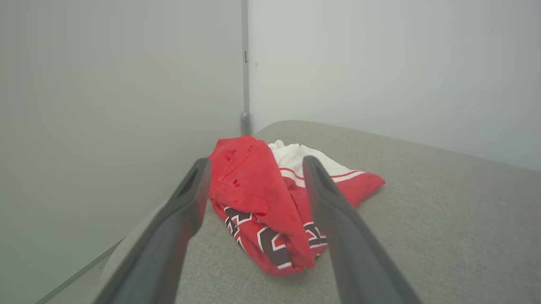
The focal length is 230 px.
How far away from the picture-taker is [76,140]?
432 mm

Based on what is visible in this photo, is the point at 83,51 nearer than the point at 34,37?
No

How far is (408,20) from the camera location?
57.5 centimetres

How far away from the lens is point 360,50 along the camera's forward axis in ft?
2.153

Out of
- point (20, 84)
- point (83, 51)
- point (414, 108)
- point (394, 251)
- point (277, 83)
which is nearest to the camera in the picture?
point (394, 251)

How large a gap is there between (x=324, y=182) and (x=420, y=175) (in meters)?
0.344

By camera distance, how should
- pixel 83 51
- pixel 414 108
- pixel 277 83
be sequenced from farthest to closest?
pixel 277 83
pixel 414 108
pixel 83 51

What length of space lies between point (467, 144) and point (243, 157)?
660 millimetres

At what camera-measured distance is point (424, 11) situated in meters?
0.551

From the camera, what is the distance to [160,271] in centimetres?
6.0

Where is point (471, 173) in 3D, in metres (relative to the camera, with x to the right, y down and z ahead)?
(0.321, 0.035, 0.363)

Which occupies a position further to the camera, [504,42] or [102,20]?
[504,42]

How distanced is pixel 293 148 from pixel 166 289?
0.979 feet

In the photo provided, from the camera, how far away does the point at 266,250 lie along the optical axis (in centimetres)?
20.8

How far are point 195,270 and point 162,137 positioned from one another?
459mm

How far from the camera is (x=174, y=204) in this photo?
78 millimetres

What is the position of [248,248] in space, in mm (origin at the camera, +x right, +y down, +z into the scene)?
(-23, 98, 236)

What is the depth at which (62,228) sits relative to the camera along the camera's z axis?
44.4 centimetres

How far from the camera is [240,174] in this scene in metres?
0.279

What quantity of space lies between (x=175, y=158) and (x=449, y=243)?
2.108 feet

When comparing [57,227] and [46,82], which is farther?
[57,227]

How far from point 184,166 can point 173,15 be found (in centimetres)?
41.4

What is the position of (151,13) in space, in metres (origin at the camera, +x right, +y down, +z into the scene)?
(-0.268, -0.312, 0.502)
